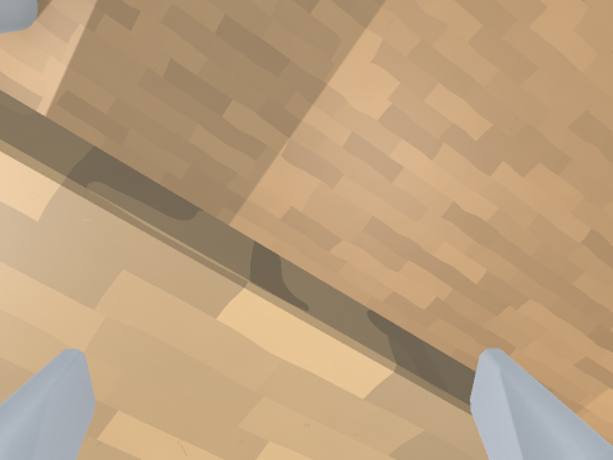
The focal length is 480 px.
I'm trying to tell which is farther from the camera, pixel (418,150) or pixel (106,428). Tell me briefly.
Pixel (418,150) sits farther back.
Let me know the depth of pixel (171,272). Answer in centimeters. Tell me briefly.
14.3 cm or so.
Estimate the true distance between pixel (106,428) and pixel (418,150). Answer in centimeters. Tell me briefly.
I get 80.4 cm.
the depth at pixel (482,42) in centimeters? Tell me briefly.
81.3 cm, roughly.
